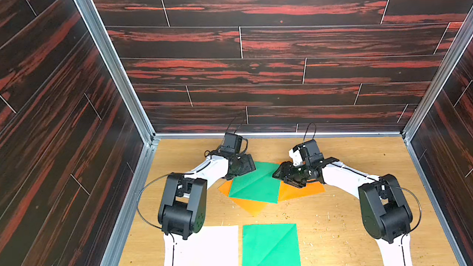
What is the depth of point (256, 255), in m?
0.897
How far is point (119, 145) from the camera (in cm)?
103.5
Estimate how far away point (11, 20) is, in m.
0.592
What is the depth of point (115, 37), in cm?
90.9
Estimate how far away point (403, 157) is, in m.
1.168
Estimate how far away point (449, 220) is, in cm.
99.4
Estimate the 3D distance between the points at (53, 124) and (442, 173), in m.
1.277
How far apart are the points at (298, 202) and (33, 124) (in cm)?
81.0
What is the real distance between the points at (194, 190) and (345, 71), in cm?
72.1
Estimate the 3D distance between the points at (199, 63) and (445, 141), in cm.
94.8
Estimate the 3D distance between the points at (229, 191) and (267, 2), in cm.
64.8
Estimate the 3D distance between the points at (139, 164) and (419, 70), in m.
1.196
